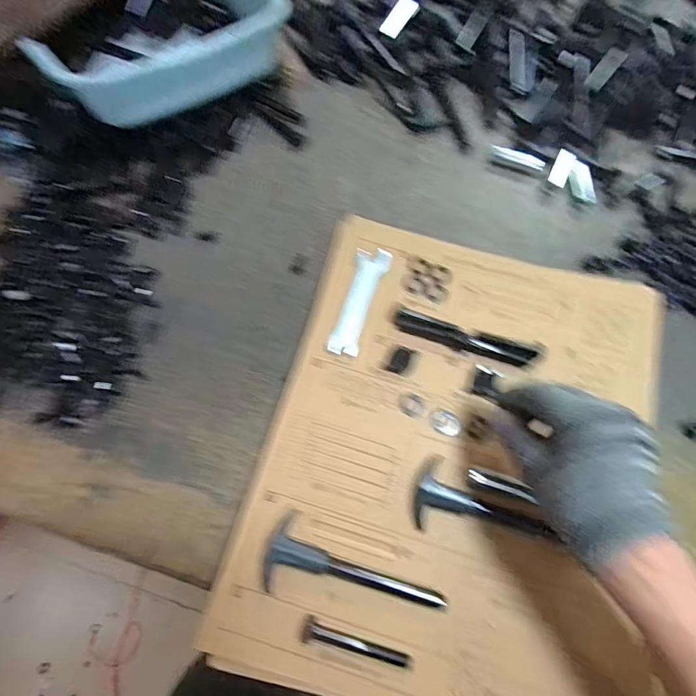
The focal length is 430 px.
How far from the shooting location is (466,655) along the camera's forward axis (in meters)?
0.302

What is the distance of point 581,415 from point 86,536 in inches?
14.51

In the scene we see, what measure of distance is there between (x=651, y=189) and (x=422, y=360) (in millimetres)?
330

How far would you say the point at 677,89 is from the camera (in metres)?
0.507

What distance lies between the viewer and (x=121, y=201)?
17.62 inches

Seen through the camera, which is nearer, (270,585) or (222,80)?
(270,585)

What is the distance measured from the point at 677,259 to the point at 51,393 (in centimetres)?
59.6

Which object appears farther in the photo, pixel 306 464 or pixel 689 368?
pixel 689 368

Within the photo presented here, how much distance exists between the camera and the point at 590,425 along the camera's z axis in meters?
0.254

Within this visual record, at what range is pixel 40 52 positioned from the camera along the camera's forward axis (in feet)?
1.291

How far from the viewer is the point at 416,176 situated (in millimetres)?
482

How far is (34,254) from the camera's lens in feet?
1.326

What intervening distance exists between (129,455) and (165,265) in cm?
18.7

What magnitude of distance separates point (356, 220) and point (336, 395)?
17.4 centimetres

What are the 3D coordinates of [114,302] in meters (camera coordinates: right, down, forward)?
(-0.220, -0.043, 0.406)

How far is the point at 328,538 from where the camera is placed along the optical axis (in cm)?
32.8

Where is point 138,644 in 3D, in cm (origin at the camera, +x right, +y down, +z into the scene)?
(-45.1, 63.9, 93.3)

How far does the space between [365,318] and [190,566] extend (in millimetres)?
246

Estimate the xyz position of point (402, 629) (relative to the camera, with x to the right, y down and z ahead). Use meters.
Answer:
(0.039, 0.198, 0.305)

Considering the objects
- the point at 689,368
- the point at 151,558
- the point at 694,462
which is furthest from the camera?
the point at 689,368

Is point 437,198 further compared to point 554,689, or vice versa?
point 437,198

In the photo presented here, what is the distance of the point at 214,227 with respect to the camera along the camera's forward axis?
45.0 centimetres

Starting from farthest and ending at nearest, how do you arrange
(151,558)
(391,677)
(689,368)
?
1. (689,368)
2. (151,558)
3. (391,677)
